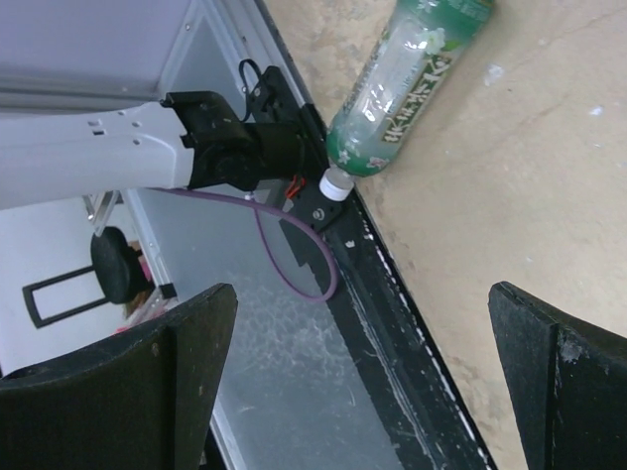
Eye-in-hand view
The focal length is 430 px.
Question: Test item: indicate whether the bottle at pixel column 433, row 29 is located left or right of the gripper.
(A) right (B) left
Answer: (A) right

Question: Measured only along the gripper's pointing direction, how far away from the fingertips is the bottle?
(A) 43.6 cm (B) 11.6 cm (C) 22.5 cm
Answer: (C) 22.5 cm

